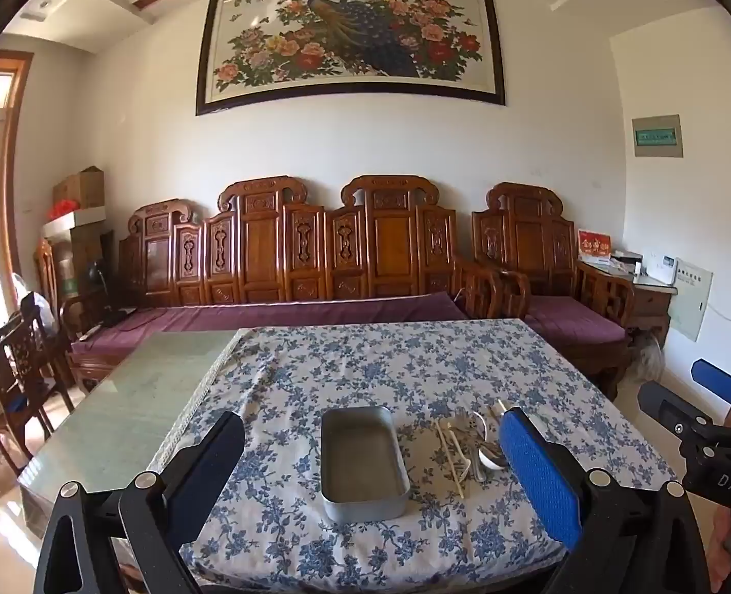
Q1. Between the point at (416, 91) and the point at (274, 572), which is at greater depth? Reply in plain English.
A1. Between the point at (416, 91) and the point at (274, 572), the object deeper in the scene is the point at (416, 91).

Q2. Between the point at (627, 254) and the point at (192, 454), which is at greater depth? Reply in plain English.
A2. Between the point at (627, 254) and the point at (192, 454), the object deeper in the scene is the point at (627, 254).

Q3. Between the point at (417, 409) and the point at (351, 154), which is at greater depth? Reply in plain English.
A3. Between the point at (417, 409) and the point at (351, 154), the object deeper in the scene is the point at (351, 154).

